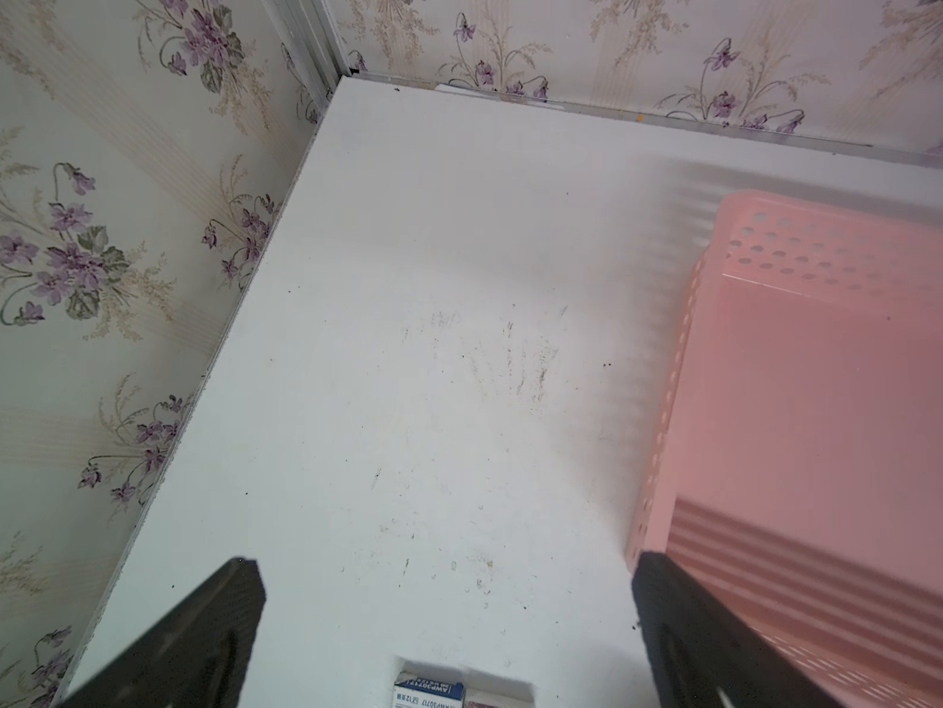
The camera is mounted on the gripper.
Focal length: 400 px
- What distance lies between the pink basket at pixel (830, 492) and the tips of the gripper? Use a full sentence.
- The gap from the gripper tips to the pink basket at pixel (830, 492) is around 32.6 cm.
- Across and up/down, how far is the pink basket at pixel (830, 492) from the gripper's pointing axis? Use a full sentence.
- The sideways and vertical offset from the gripper's axis to the pink basket at pixel (830, 492) is 26.7 cm to the right and 12.1 cm down.
